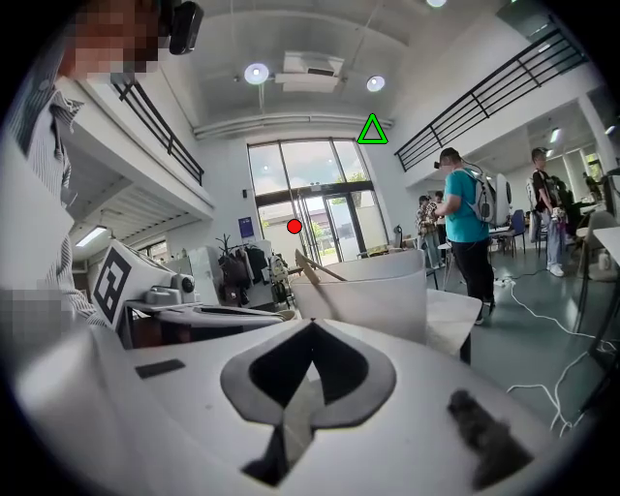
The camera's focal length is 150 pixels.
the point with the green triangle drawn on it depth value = 14.3 ft.
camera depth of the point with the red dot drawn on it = 12.6 ft.
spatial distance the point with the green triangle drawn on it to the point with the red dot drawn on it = 15.5 ft.
